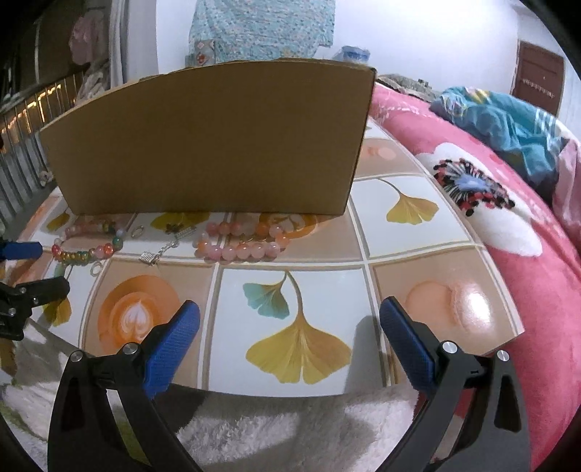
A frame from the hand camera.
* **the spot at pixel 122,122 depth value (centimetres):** 11
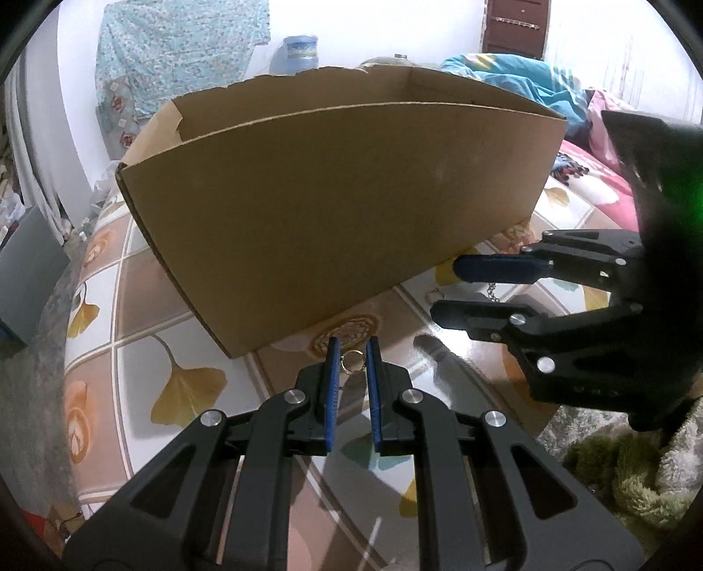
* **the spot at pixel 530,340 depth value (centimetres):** 9
